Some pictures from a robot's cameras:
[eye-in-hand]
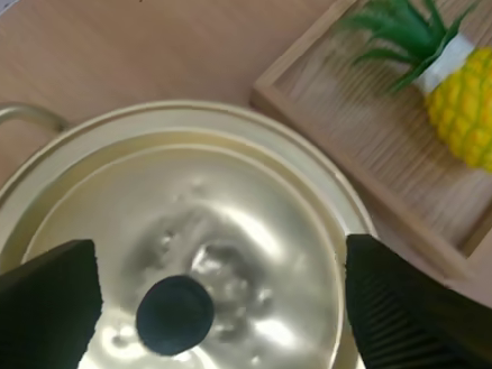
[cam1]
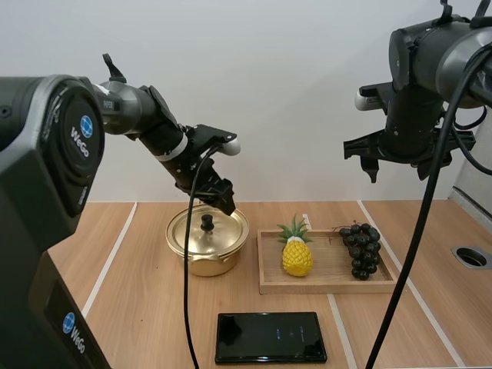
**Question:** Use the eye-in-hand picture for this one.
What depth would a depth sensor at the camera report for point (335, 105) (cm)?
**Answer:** Approximately 26.3 centimetres.

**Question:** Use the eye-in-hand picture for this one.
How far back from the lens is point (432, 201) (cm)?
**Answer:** It's about 25.5 centimetres away.

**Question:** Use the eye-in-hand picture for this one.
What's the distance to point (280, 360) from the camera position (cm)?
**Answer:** The depth is 17.7 centimetres.

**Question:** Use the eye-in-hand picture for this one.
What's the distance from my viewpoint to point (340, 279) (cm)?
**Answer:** I'd estimate 18.5 centimetres.

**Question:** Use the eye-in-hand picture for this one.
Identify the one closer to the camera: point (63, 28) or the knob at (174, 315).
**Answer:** That would be the knob at (174, 315).

